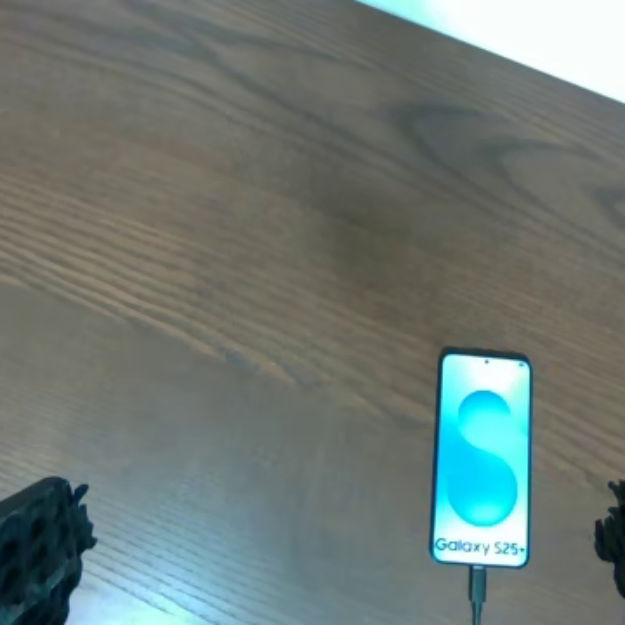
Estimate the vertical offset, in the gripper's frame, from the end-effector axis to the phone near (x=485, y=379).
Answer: Down 171 mm.
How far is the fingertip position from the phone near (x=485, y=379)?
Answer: About 370 mm.
